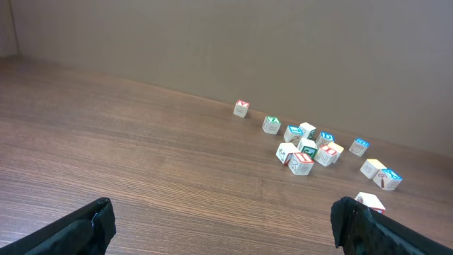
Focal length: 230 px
For the cream cube seen at (287, 149), what's the left/right correction for the gripper? Roughly is fine.

right: 4 inches

Give me the fingertip distance to the white digit cube seen at (271, 124). Roughly is fine.

18 inches

